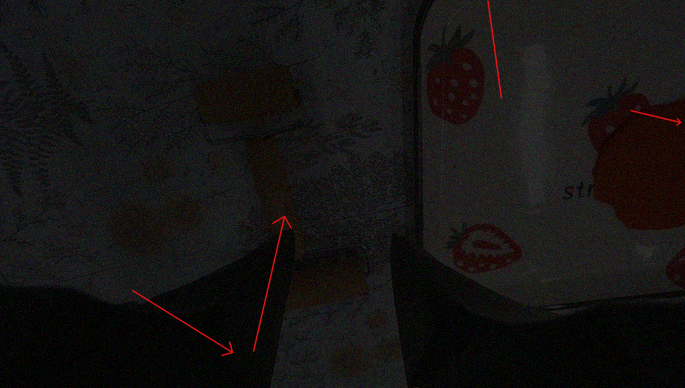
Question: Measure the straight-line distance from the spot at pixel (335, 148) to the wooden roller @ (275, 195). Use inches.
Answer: about 2.2 inches

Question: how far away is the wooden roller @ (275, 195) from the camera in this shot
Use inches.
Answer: about 9.3 inches

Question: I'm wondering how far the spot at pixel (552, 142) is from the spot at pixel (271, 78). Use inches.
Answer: about 8.2 inches

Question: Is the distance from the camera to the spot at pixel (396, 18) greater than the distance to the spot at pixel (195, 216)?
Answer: no

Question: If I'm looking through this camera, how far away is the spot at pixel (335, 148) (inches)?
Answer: about 10.0 inches

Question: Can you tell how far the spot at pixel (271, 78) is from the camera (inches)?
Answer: about 8.2 inches

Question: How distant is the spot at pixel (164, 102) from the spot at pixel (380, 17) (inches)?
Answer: about 6.1 inches

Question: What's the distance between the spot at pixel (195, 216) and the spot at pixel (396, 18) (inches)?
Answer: about 7.9 inches

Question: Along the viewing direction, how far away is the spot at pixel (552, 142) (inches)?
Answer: about 10.1 inches

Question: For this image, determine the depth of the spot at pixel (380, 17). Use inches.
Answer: about 8.8 inches

